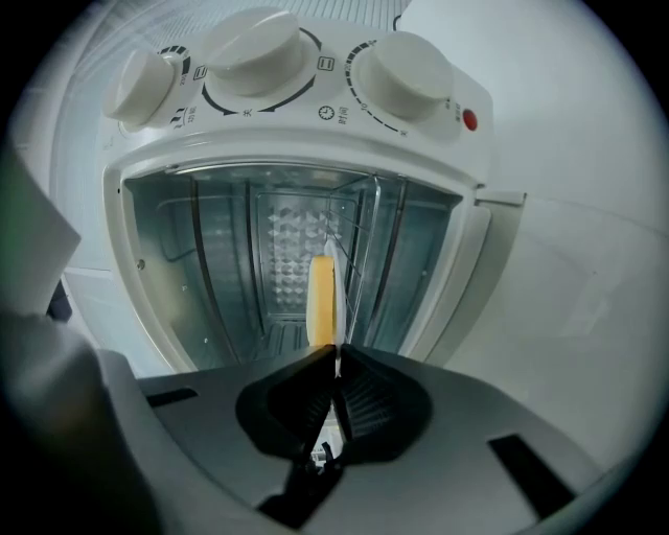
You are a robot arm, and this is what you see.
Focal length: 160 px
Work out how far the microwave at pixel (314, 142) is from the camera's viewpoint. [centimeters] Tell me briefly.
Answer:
Around 5.9cm.
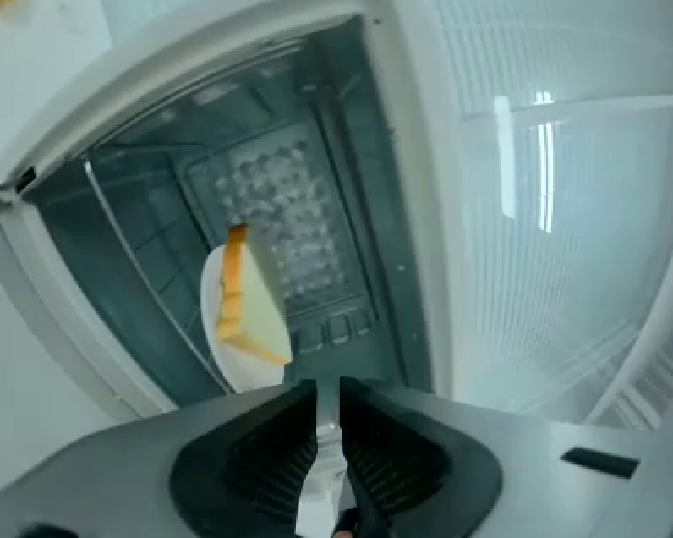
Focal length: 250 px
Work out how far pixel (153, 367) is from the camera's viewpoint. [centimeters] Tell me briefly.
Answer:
Around 17.3cm.
